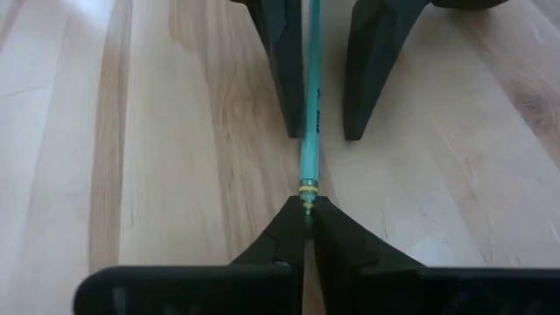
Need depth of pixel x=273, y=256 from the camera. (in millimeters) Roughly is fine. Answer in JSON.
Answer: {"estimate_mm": 61}
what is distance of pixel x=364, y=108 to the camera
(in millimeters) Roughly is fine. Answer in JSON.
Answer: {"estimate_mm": 89}
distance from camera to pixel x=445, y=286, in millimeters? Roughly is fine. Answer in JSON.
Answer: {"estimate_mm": 36}
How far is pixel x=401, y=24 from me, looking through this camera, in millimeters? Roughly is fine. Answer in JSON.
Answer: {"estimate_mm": 88}
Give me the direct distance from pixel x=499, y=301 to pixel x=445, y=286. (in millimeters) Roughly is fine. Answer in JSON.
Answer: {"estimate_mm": 8}
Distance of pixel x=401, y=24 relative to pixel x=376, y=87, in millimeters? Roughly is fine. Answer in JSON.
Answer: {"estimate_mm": 20}
